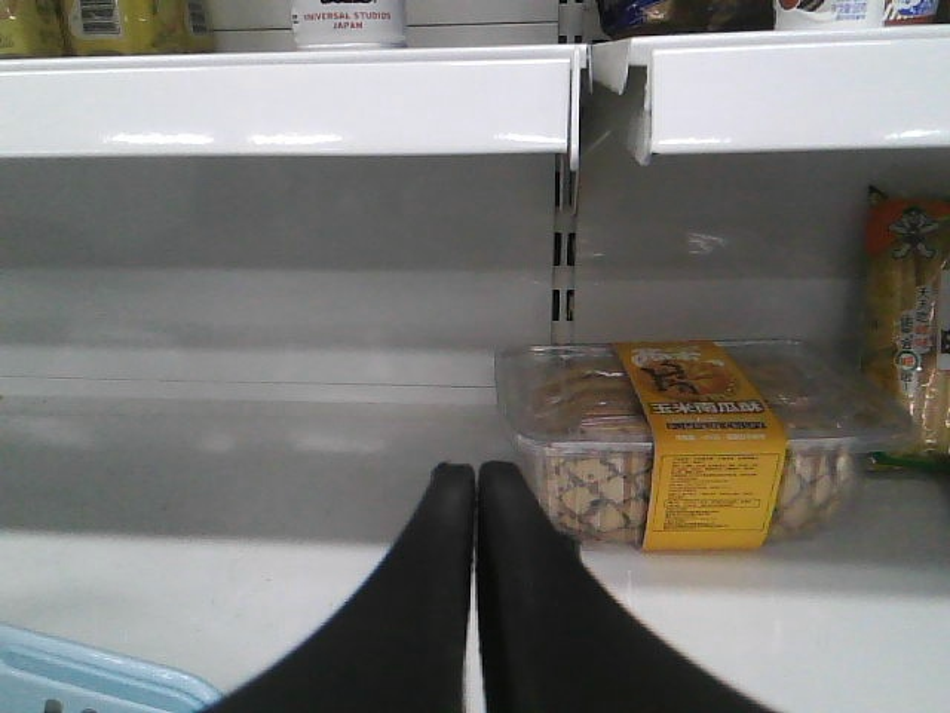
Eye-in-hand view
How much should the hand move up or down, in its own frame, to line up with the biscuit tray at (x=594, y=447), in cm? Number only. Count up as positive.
-14.1
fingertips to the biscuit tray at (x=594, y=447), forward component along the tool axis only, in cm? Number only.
26.4
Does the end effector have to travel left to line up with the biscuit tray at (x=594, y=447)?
no
